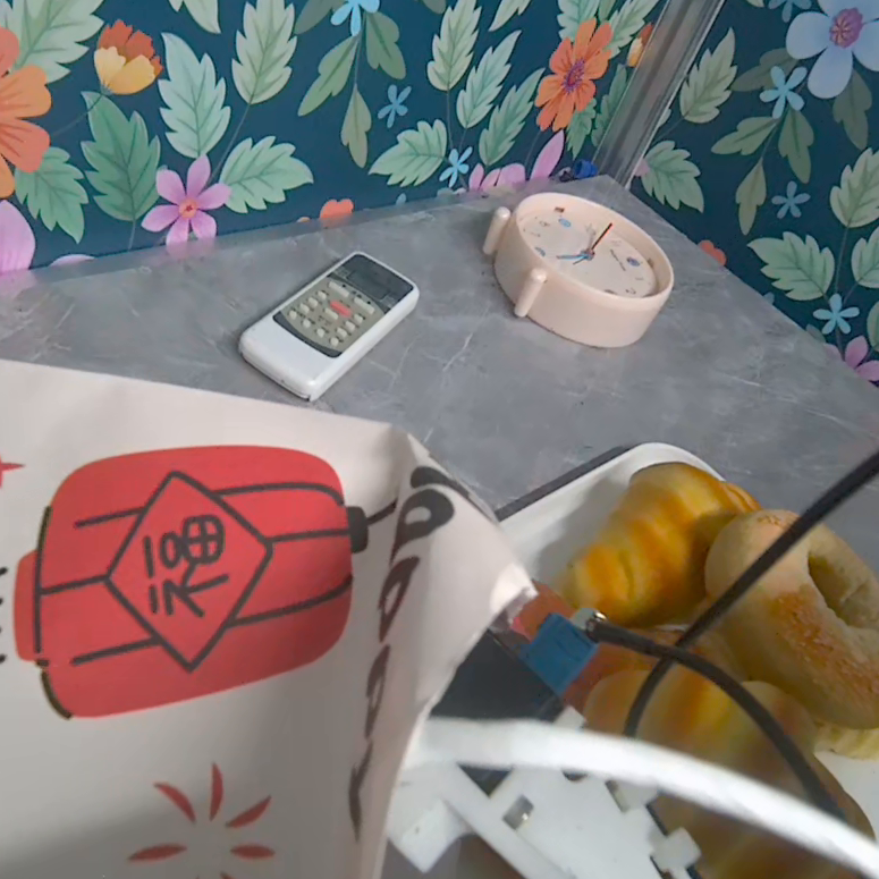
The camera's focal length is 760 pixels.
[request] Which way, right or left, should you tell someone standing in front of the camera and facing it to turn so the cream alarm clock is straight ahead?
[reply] left
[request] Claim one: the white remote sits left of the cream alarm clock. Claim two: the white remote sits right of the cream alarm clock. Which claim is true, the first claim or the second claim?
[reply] the first claim
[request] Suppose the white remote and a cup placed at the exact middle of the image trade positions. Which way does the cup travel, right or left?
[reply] left
